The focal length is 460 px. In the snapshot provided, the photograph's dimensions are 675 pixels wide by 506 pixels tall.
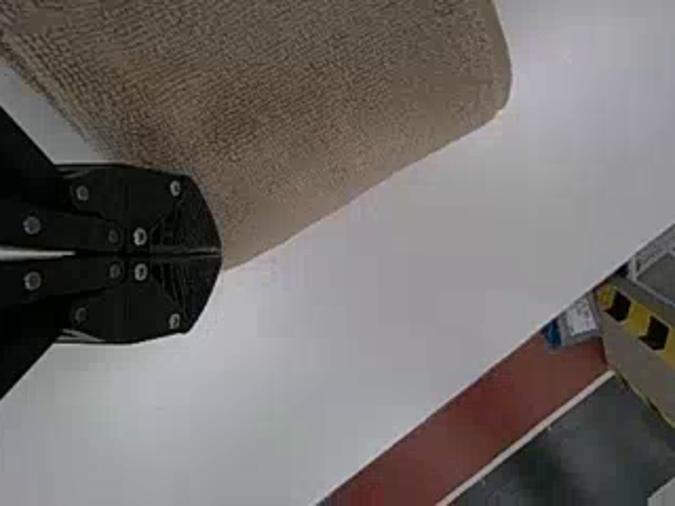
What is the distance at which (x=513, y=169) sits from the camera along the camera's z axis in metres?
0.306

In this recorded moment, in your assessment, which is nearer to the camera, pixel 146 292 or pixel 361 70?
pixel 146 292

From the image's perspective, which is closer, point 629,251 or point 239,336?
point 239,336

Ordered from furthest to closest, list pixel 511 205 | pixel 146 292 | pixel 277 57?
pixel 511 205, pixel 277 57, pixel 146 292

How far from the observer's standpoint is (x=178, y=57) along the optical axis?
0.166 meters

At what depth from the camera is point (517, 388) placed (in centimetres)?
222.7

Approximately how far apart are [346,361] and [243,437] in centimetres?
9.7

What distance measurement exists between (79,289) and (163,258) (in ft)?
0.133

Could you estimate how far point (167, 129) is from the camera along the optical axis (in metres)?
0.177

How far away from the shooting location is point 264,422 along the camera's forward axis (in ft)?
1.153

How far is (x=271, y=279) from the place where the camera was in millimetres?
282

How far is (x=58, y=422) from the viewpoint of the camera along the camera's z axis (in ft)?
0.924

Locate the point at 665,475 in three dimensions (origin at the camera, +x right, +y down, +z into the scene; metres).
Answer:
(3.308, 2.250, 4.340)

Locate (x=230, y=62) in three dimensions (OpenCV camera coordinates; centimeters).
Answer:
(-3.9, -7.1, 17.3)

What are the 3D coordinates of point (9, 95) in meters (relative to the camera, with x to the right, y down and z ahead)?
(-0.127, -0.061, 0.187)

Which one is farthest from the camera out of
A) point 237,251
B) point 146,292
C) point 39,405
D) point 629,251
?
point 629,251

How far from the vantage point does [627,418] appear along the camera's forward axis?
3.025m

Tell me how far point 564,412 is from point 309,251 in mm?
2807

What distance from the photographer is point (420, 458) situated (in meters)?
2.211

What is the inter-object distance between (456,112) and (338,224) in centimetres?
9.8

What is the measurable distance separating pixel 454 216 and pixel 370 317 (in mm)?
94

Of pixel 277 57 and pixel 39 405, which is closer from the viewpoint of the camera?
pixel 277 57

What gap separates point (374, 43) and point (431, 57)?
0.028 m
